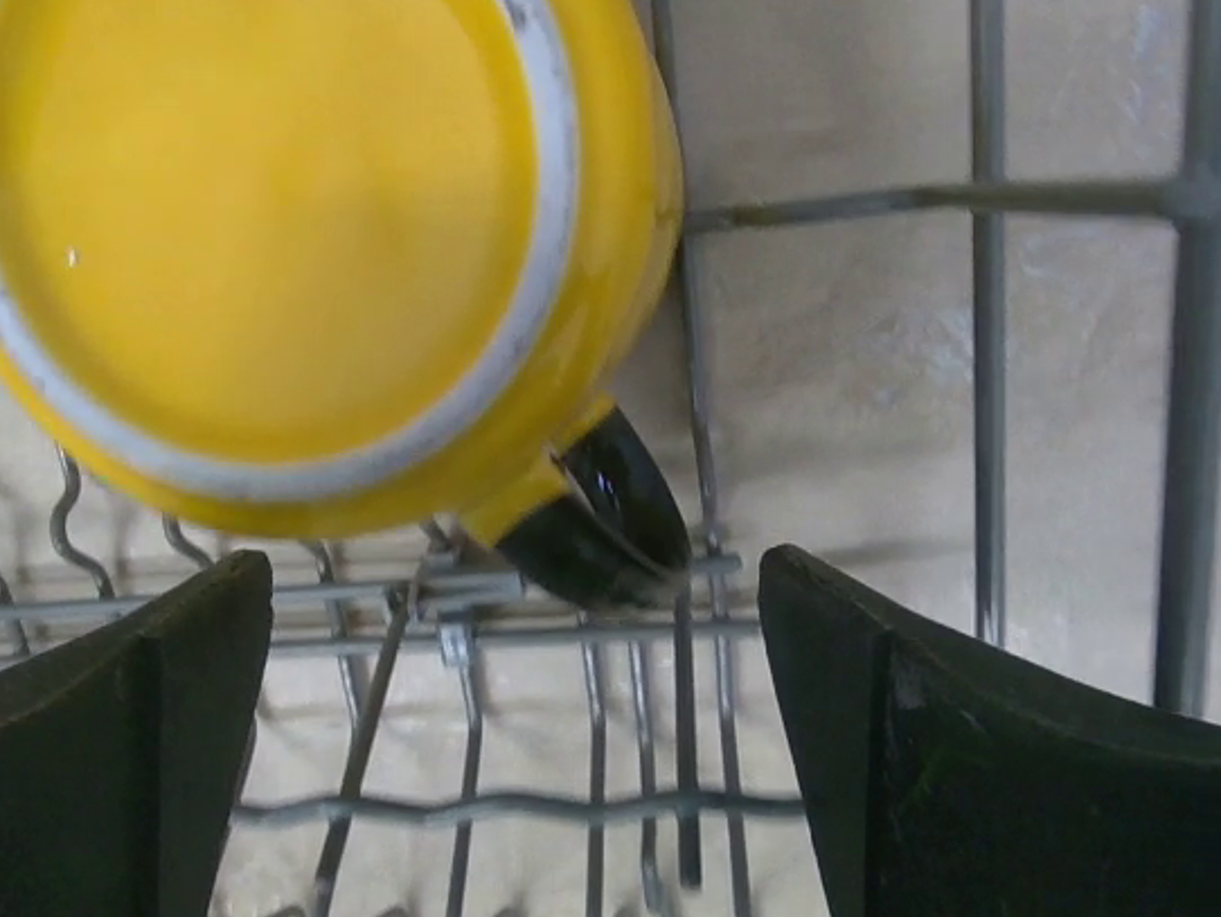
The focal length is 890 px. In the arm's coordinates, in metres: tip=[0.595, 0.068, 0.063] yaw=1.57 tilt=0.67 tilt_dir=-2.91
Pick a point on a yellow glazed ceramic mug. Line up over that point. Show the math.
Yellow glazed ceramic mug: at (302, 197)
Going straight down, the gripper lands at: (550, 495)
Offset right in the image ≈ -0.011 m
Offset up in the image ≈ 0.057 m
Image right, in the arm's axes = (cos(yaw), sin(yaw)) = (cos(1.57), sin(1.57)) = (0.001, 1.000)
Image up, in the arm's axes = (-sin(yaw), cos(yaw)) = (-1.000, 0.001)
Move = offset right × image right + offset up × image up = -0.011 × (0.001, 1.000) + 0.057 × (-1.000, 0.001) = (-0.057, -0.011) m
Goal = tip + move = (0.595, 0.068) + (-0.057, -0.011) = (0.538, 0.057) m
Length of the move = √((-0.057)² + (-0.011)²) = 0.058 m
Already lined up (within 0.02 m)? 0.058 ≥ 0.02, so no
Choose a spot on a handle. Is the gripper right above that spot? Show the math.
Handle: at (591, 526)
Going straight down, the gripper lands at: (550, 495)
Offset right in the image ≈ 0.017 m
Offset up in the image ≈ 0.017 m (measured parallel to the ground, though from here the point appears below the landing spot)
Image right, in the arm's axes = (cos(yaw), sin(yaw)) = (cos(1.57), sin(1.57)) = (0.001, 1.000)
Image up, in the arm's axes = (-sin(yaw), cos(yaw)) = (-1.000, 0.001)
Move = offset right × image right + offset up × image up = 0.017 × (0.001, 1.000) + 0.017 × (-1.000, 0.001) = (-0.017, 0.017) m
Goal = tip + move = (0.595, 0.068) + (-0.017, 0.017) = (0.578, 0.085) m
Length of the move = √((-0.017)² + 0.017²) = 0.024 m
Lined up (within 0.02 m)? 0.024 ≥ 0.02, so no
